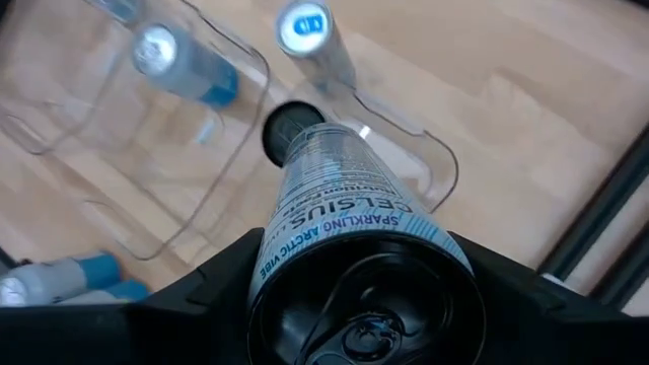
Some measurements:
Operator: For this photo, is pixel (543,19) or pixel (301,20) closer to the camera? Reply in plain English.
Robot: Pixel (301,20) sits closer.
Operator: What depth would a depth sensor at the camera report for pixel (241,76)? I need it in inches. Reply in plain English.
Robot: 17.1 inches.
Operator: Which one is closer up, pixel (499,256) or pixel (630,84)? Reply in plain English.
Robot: That's pixel (499,256).
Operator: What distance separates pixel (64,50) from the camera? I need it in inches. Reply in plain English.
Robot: Pixel (64,50) sits about 19.8 inches away.
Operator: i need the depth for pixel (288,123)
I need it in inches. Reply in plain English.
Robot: I'd say 10.0 inches.
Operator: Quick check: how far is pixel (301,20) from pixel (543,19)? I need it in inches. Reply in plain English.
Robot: 10.7 inches or so.
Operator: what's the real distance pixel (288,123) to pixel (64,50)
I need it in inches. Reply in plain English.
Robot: Looks like 18.9 inches.
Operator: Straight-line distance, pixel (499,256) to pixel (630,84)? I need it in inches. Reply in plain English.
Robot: About 15.2 inches, straight-line.
